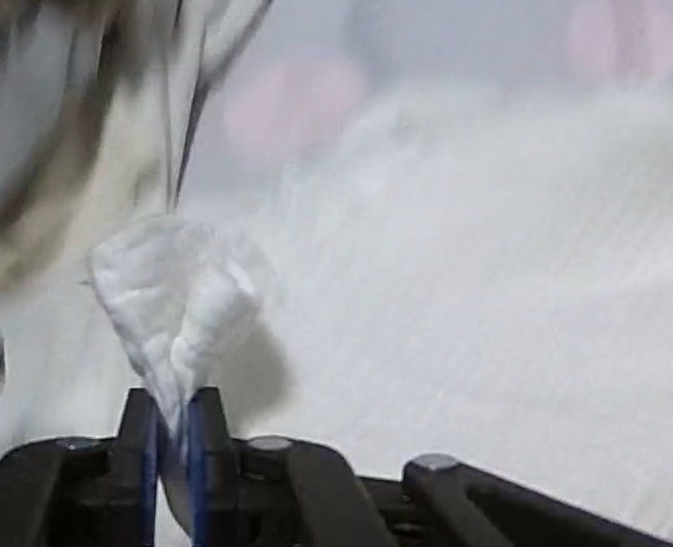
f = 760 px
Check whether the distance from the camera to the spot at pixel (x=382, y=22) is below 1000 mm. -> Yes
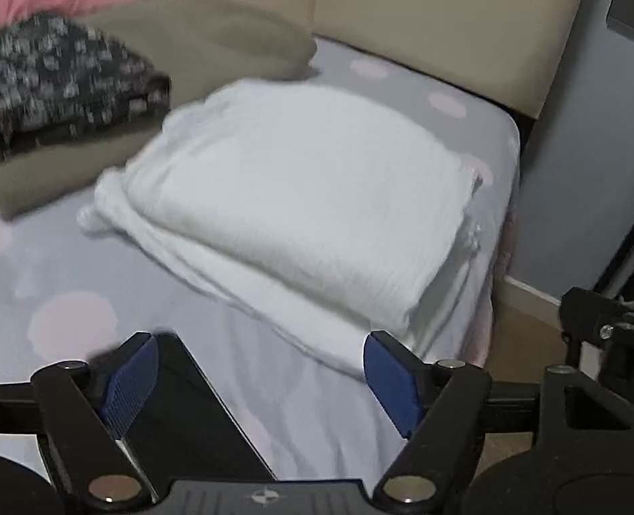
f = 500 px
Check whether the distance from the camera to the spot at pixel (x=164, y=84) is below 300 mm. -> No
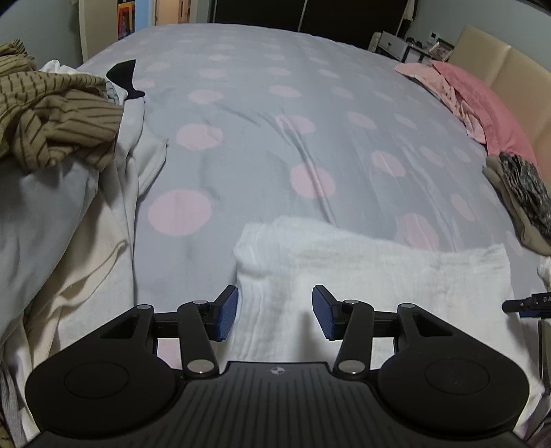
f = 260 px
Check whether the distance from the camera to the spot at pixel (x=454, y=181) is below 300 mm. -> No
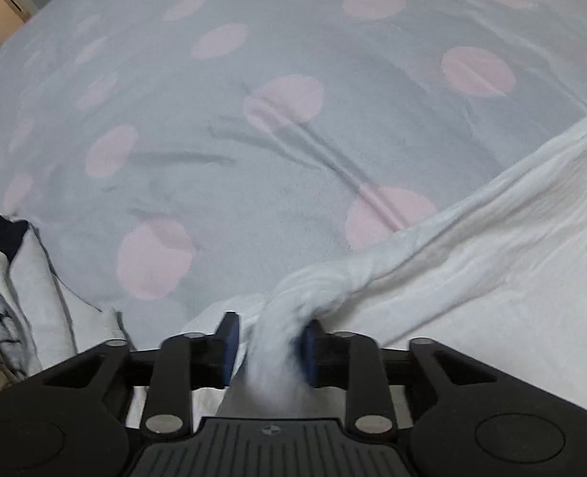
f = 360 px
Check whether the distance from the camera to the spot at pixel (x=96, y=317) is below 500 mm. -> Yes
